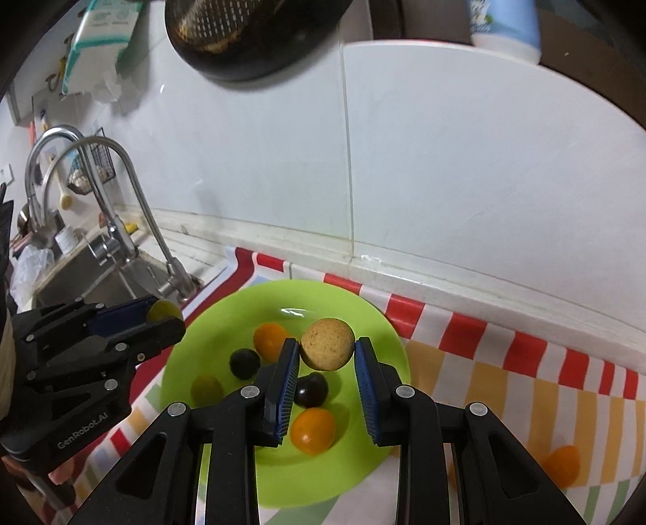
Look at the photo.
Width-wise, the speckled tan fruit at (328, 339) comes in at 25 millimetres.
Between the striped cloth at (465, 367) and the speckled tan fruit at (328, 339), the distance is 158 millimetres.
